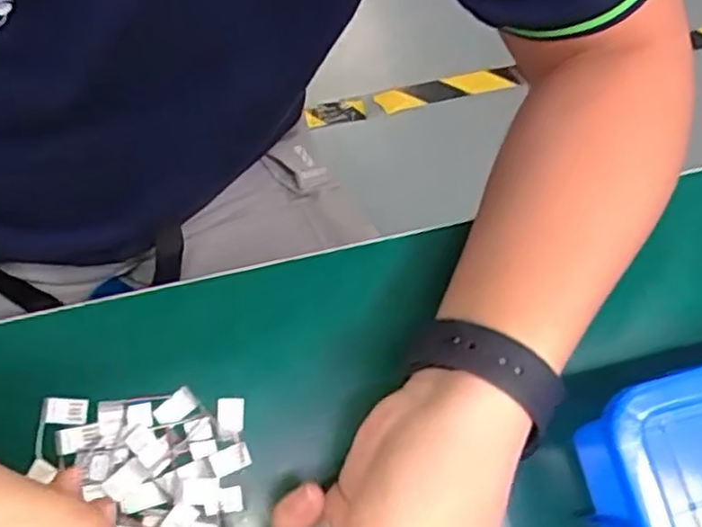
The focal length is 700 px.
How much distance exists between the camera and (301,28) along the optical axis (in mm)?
345

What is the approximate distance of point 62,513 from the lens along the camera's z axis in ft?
0.669

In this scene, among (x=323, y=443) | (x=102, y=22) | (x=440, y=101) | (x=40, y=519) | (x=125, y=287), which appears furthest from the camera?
(x=440, y=101)

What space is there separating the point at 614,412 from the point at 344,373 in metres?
0.122

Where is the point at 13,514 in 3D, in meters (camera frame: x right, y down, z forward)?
(-0.098, 0.073, 0.198)

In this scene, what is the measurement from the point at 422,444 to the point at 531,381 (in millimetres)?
51

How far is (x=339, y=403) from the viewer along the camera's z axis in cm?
33.8

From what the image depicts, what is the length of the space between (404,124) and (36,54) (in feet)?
2.865

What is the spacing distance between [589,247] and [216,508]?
204 millimetres

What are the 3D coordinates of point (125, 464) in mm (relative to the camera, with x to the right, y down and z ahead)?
(-104, 93, 316)

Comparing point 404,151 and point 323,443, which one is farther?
point 404,151

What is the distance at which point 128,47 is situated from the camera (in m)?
0.324

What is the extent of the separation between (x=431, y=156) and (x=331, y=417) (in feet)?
2.804

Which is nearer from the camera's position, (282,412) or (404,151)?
(282,412)

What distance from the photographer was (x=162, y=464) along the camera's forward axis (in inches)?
12.64

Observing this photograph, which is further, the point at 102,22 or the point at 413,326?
the point at 413,326

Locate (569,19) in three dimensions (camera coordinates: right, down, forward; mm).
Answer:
(97, -109, 316)

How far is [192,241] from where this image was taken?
56.1cm

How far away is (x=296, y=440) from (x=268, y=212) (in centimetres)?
27.2

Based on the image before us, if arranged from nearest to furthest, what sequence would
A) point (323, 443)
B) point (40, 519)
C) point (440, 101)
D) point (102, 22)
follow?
point (40, 519), point (102, 22), point (323, 443), point (440, 101)

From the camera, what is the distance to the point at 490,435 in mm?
266

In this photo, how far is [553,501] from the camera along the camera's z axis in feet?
1.156

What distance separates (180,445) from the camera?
0.325 meters
